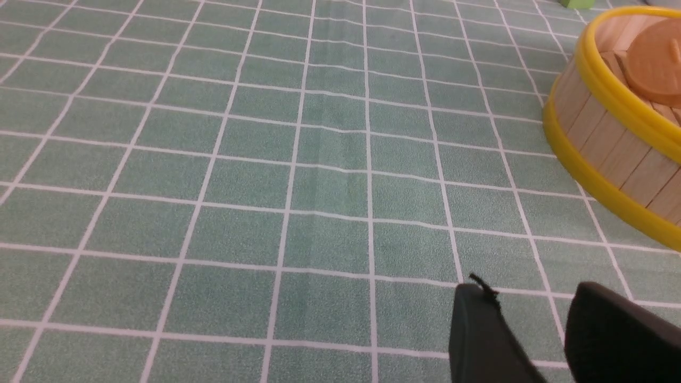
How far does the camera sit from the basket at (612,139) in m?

Approximately 0.289 m.

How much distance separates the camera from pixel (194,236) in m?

Approximately 0.232 m.

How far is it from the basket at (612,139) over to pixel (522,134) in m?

Approximately 0.065 m.

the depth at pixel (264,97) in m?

Approximately 0.323 m.

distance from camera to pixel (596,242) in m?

Approximately 0.276 m.

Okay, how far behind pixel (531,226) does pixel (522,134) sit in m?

Approximately 0.069 m.

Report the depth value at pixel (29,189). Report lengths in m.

Approximately 0.236 m.

